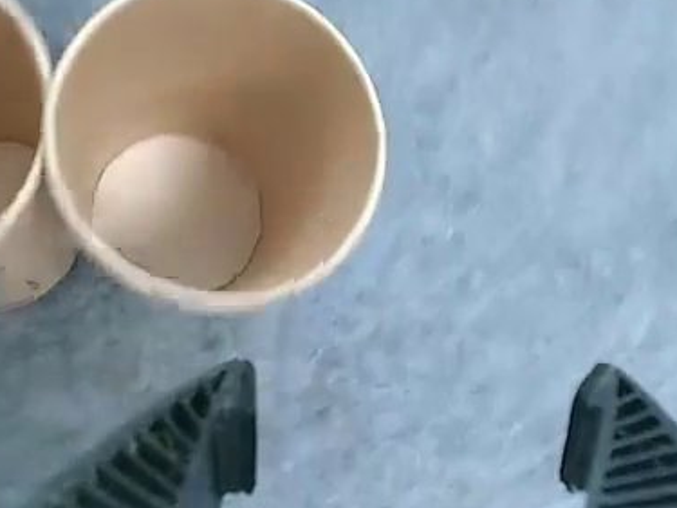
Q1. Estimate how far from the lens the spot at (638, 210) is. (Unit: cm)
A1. roughly 27.8 cm

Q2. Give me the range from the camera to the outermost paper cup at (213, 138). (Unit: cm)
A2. roughly 25.1 cm

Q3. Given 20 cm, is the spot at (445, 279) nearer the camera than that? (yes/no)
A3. no

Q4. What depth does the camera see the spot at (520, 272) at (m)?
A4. roughly 0.267 m

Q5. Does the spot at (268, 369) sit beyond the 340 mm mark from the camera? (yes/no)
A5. no

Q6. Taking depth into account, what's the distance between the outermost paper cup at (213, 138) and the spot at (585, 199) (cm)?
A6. roughly 12.5 cm

